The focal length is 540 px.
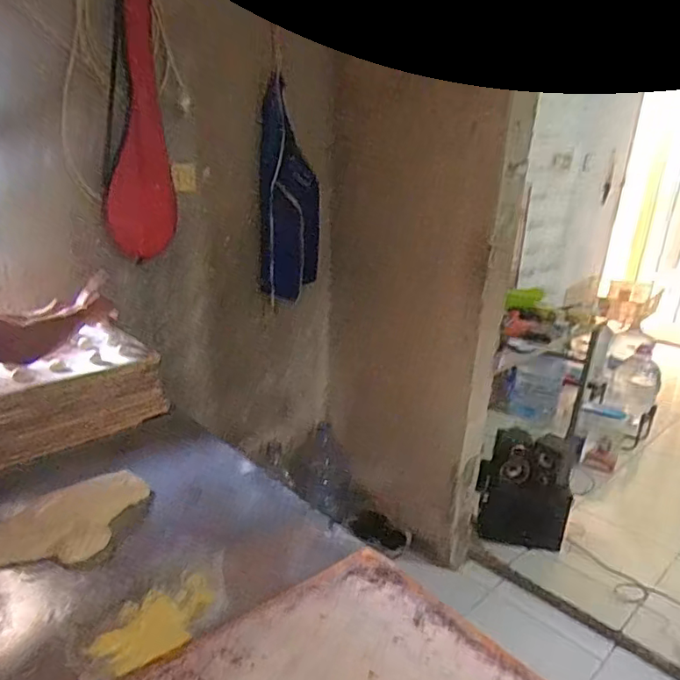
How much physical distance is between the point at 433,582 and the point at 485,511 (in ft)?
1.222

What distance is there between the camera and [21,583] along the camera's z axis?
0.755 m

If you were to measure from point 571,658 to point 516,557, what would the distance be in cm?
39.6

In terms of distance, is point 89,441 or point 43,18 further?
point 43,18

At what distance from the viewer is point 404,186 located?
6.908ft

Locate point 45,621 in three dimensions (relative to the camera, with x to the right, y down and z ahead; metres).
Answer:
(-0.414, 0.395, 0.695)

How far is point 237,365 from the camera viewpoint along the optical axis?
213.8 centimetres

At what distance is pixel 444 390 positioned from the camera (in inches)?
91.21

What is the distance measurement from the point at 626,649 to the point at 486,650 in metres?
1.564

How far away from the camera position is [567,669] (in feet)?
5.961

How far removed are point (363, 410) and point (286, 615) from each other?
5.529 feet

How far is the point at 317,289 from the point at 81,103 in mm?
1081

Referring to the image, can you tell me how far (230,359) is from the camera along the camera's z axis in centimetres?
211.4

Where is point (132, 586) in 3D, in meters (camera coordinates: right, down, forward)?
(-0.312, 0.370, 0.759)

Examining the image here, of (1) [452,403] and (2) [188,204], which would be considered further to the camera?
(1) [452,403]

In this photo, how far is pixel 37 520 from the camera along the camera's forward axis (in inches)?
34.51

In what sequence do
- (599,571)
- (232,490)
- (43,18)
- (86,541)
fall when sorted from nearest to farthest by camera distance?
(86,541)
(232,490)
(43,18)
(599,571)

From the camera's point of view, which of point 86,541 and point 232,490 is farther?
point 232,490

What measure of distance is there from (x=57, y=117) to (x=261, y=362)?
3.622 feet

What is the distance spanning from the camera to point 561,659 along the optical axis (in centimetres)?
184.2

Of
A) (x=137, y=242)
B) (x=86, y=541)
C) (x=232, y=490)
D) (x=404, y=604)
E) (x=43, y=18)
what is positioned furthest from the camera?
(x=137, y=242)

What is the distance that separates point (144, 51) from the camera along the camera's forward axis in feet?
5.345

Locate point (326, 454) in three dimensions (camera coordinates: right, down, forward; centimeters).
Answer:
(-6.0, 50.6, 235.1)
